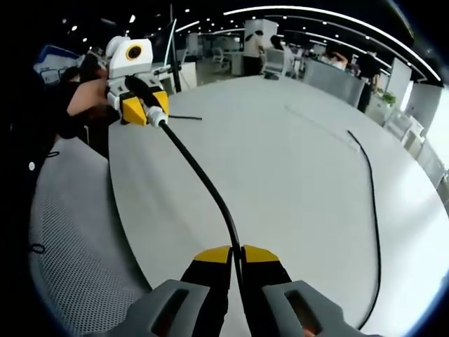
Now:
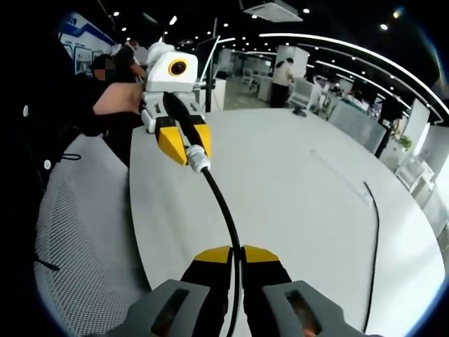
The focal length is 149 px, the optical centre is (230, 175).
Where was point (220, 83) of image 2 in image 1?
[189, 66]
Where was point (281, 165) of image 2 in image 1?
[256, 124]
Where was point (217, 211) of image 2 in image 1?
[195, 176]
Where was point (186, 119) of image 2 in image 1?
[146, 90]
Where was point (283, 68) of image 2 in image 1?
[252, 41]
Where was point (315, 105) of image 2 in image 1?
[290, 71]
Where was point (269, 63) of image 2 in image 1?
[238, 39]
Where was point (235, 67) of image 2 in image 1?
[204, 49]
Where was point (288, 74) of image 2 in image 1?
[258, 45]
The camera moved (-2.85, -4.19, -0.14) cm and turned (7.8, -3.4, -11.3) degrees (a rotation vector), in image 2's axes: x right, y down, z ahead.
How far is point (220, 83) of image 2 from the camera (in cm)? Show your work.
Match in image 1: (189, 66)
Lens distortion: too large to triangulate
Depth ~ 174.1 cm
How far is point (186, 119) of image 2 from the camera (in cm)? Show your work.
Match in image 1: (146, 90)
Lens distortion: too large to triangulate
Depth ~ 17.6 cm
